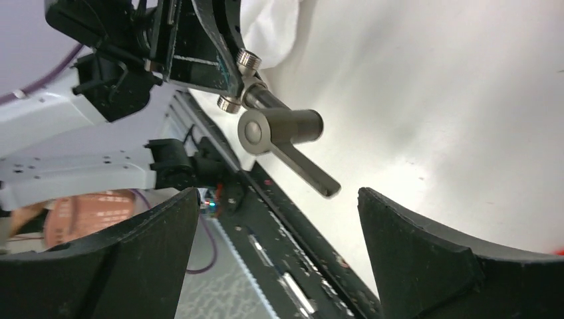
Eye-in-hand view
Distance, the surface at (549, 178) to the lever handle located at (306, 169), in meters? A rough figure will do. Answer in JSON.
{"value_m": 0.25}
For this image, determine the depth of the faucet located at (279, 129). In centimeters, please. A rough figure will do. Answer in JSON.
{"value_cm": 18}
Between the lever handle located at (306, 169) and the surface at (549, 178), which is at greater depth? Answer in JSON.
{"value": "surface at (549, 178)"}
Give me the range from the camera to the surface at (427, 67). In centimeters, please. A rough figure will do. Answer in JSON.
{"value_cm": 34}
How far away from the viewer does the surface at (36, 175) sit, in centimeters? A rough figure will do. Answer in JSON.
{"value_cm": 39}
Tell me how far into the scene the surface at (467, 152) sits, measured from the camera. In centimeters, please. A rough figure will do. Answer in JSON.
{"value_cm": 31}
